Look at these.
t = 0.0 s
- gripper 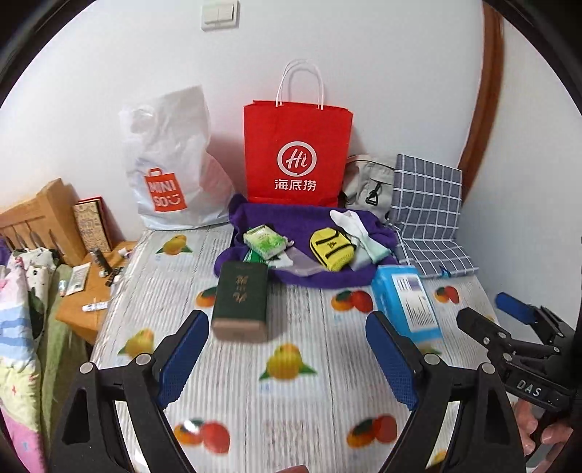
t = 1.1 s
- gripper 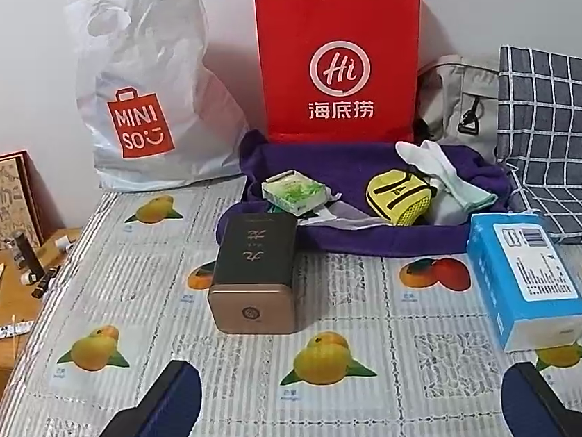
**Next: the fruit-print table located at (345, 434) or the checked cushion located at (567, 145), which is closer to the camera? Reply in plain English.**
Depth-wise, of the fruit-print table located at (345, 434) and the checked cushion located at (567, 145), the nearer is the fruit-print table.

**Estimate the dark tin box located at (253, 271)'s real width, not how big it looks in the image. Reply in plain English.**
The dark tin box located at (253, 271) has a width of 3.1in.

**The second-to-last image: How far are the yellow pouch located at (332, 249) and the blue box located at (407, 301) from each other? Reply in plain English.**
Taking depth into account, the yellow pouch located at (332, 249) and the blue box located at (407, 301) are 6.8in apart.

